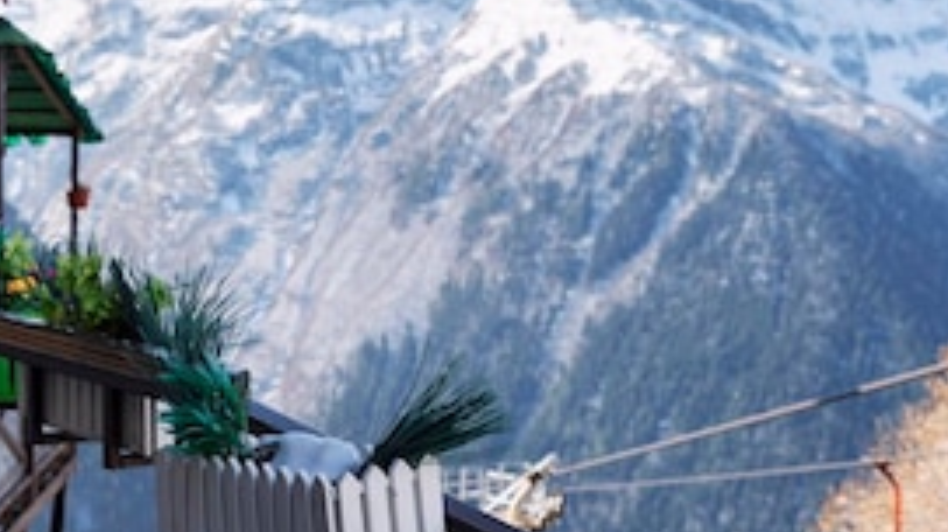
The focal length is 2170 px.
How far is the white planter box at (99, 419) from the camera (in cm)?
346.7
